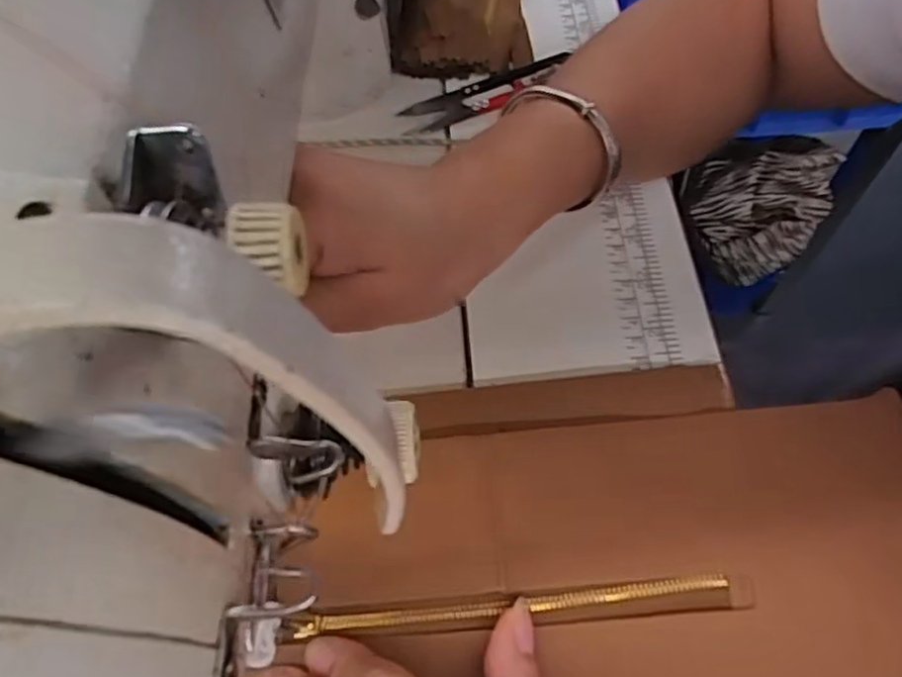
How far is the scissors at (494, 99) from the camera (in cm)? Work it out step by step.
Opposite edges: (406, 118), (570, 52)
Actual span parallel to the image plane ≈ 10.0 cm
Span in pixels = sqrt((570 - 406)^2 + (118 - 52)^2) = 177 px
Focal length ≈ 710 px
Distance = focal length * actual span / span in pixels = 710 * 10.0 / 177 = 40.1 cm
